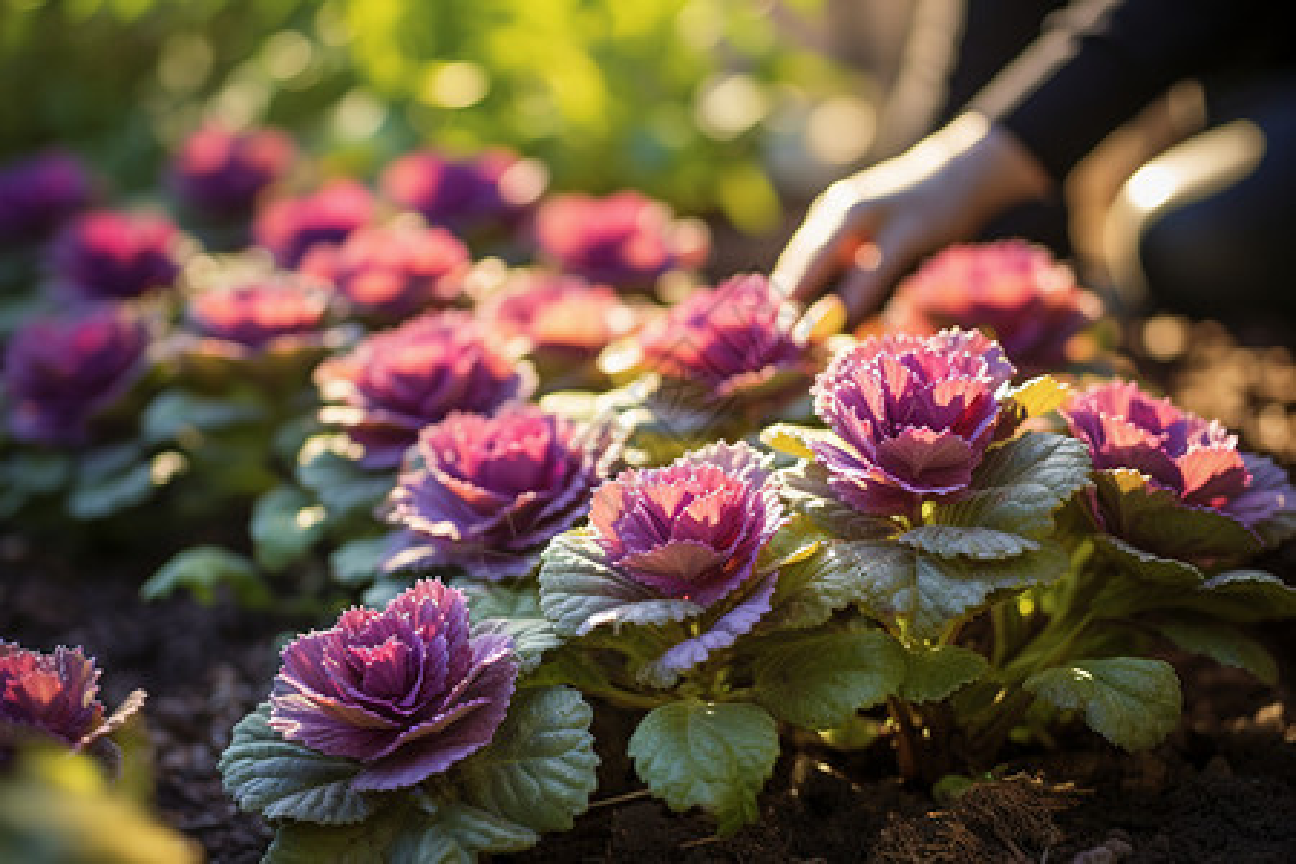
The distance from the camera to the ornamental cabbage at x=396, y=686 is 91.4 cm.
